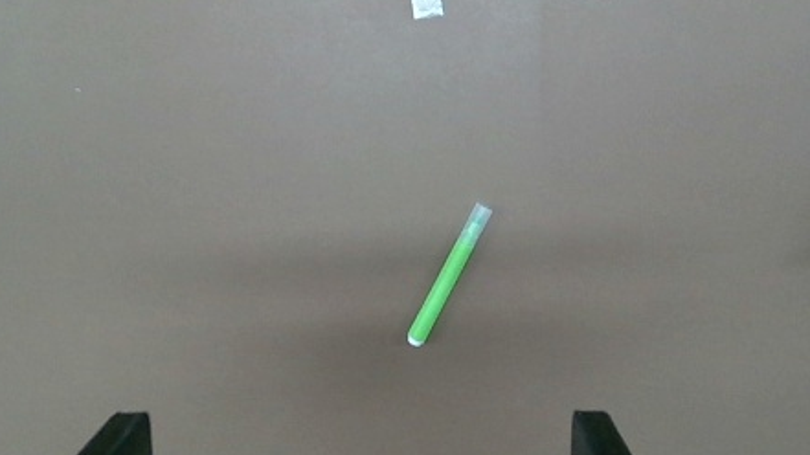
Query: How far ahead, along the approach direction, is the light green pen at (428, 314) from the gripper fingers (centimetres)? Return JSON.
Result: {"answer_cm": 42.3}
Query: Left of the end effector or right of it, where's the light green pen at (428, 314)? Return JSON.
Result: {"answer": "right"}
